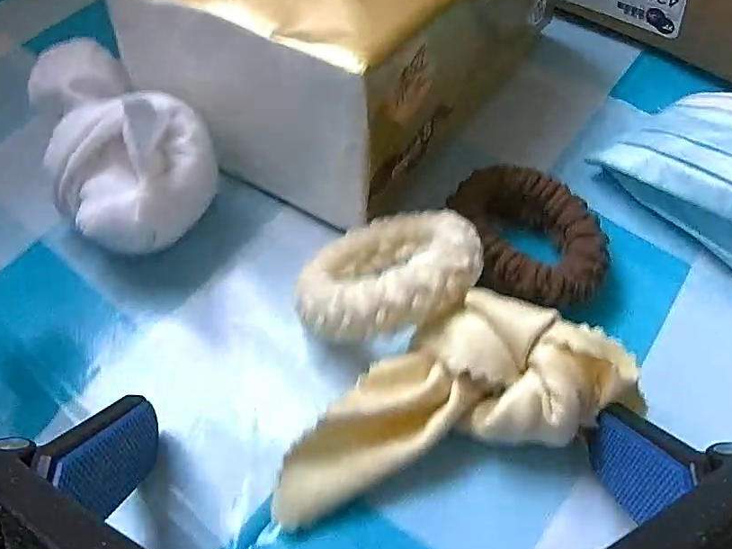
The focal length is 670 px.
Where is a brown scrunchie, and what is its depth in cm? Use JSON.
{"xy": [534, 235], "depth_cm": 19.4}
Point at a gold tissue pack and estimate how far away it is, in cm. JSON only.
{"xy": [345, 22], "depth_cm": 15.8}
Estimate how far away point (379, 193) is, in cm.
18.4
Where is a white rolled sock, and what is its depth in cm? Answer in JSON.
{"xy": [129, 166], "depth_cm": 17.3}
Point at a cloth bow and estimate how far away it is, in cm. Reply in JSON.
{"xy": [526, 369], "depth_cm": 14.4}
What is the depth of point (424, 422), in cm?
14.3
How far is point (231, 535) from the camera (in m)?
0.139
